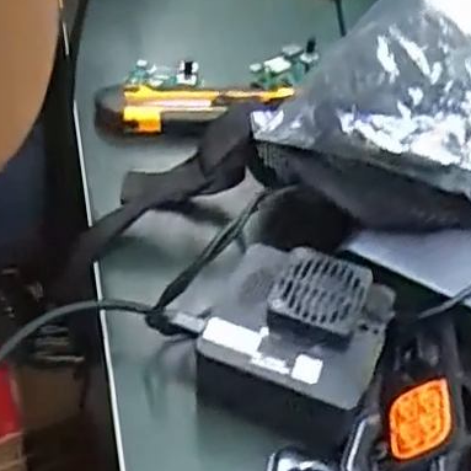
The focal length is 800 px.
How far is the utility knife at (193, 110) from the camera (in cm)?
54.0
